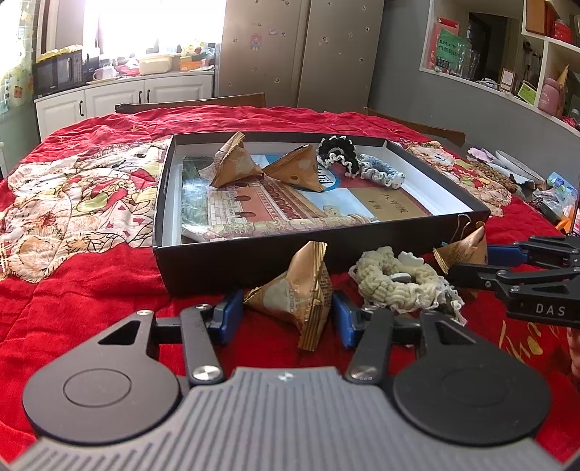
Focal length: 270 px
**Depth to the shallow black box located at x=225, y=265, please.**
roughly 15.6 cm

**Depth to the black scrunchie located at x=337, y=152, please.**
roughly 31.1 cm

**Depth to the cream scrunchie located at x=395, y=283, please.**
roughly 15.8 cm

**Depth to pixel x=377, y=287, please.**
roughly 15.8 cm

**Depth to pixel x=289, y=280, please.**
roughly 14.0 cm

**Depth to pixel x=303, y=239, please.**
roughly 16.2 cm

